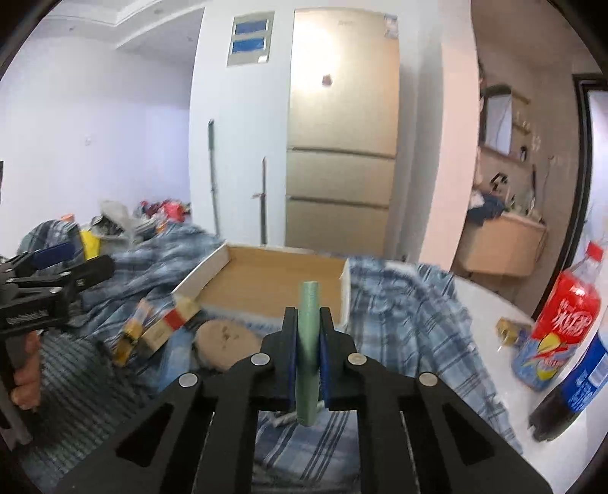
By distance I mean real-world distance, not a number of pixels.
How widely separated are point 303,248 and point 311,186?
1.099 ft

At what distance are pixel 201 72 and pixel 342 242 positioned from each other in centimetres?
169.8

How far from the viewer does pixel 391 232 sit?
165.7 centimetres

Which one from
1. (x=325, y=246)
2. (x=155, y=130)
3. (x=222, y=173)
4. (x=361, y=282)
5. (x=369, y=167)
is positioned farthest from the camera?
(x=155, y=130)

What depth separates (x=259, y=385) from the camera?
0.068 meters

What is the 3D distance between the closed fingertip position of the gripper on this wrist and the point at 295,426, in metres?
0.135

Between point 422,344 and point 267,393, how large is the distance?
0.270 metres

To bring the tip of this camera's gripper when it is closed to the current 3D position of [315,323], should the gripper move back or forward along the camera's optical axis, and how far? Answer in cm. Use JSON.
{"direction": "back", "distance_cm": 2.4}

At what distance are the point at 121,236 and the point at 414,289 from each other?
61.3 cm

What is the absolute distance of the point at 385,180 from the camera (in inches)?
40.27

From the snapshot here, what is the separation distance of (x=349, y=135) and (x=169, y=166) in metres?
2.926

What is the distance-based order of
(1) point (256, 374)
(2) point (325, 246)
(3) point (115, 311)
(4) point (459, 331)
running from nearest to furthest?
(1) point (256, 374) → (4) point (459, 331) → (3) point (115, 311) → (2) point (325, 246)

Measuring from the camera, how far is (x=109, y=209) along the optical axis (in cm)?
42.2

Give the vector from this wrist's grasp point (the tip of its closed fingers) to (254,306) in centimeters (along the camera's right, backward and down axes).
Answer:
(-7.4, -21.2, 4.3)

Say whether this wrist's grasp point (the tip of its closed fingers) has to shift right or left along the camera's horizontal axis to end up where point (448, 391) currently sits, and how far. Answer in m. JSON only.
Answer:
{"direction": "right", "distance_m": 0.046}

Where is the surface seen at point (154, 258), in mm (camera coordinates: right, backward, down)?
(-301, -405, 10)

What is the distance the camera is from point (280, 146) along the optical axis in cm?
150.8

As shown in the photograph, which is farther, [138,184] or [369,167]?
[138,184]

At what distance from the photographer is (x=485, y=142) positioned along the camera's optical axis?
1224 mm

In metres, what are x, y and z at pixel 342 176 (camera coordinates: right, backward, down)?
(0.189, -1.051, -0.367)

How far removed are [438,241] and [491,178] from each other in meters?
0.830

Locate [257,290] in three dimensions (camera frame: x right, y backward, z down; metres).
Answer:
(-0.075, -0.380, 0.061)

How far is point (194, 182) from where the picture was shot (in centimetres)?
170.2

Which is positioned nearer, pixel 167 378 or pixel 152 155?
pixel 167 378

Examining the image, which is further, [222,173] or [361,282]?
[222,173]

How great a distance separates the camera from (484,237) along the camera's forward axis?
3.569 feet

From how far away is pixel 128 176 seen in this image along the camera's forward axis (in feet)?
7.137
